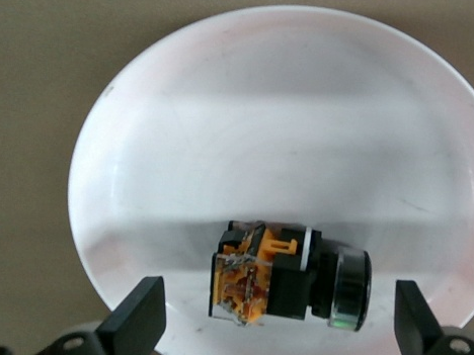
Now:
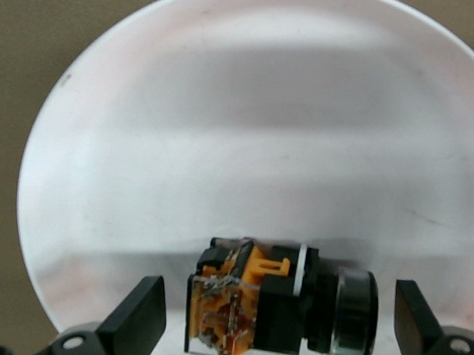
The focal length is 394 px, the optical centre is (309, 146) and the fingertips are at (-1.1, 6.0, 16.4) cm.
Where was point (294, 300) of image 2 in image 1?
[301, 274]
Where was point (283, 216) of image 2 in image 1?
[290, 202]
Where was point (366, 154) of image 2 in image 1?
[363, 151]
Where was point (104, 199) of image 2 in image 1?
[137, 188]
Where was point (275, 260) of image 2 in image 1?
[285, 241]
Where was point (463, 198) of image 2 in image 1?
[446, 189]
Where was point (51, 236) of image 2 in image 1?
[93, 220]
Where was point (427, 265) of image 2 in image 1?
[415, 245]
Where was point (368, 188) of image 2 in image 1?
[364, 179]
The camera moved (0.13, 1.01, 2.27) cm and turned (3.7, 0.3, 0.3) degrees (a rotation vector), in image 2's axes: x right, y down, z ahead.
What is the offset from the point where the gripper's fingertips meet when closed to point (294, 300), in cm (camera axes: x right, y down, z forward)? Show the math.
Same point in image 1: (301, 274)
Lens distortion: small
With the camera's turn undone = (301, 274) rotated by (-3.7, -0.3, -0.3) degrees = (299, 303)
Shift in x = 299 − 294 = 5 px, too small to triangulate
Estimated depth ≈ 13.4 cm
Right of the camera = (x − centre x) × depth ÷ focal length = (294 − 309) × 13.4 ÷ 394 = -0.5 cm
Down from the camera = (y − centre y) × depth ÷ focal length = (300 − 146) × 13.4 ÷ 394 = 5.2 cm
Offset = (right, down, depth) − fingertips = (-0.5, 5.2, 13.4) − (-1.1, 6.0, 16.4) = (0.6, -0.8, -3.0) cm
Would closing now pinch that exact spot? maybe
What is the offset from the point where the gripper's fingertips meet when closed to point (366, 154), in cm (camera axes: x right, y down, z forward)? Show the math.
Same point in image 1: (363, 151)
Lens distortion: small
With the camera's turn undone = (363, 151) rotated by (-3.7, -0.3, -0.3) degrees = (361, 176)
Shift in y = 176 − 154 = 22 px
Pixels from centre = 176 − 146 = 30 px
Depth = (focal length × move down − pixels from centre × move ahead) ÷ shift = (394 × 1.01 − 30 × 2.27) ÷ 22 = (397.94 − 68.1) ÷ 22 = 329.84 ÷ 22 = 15.0 cm
Right of the camera = (x − centre x) × depth ÷ focal length = (366 − 309) × 15.0 ÷ 394 = 2.2 cm
Down from the camera = (y − centre y) × depth ÷ focal length = (154 − 146) × 15.0 ÷ 394 = 0.3 cm
Offset = (right, down, depth) − fingertips = (2.2, 0.3, 15.0) − (-1.1, 6.0, 16.4) = (3.3, -5.7, -1.4) cm
Would closing now pinch that exact spot? no
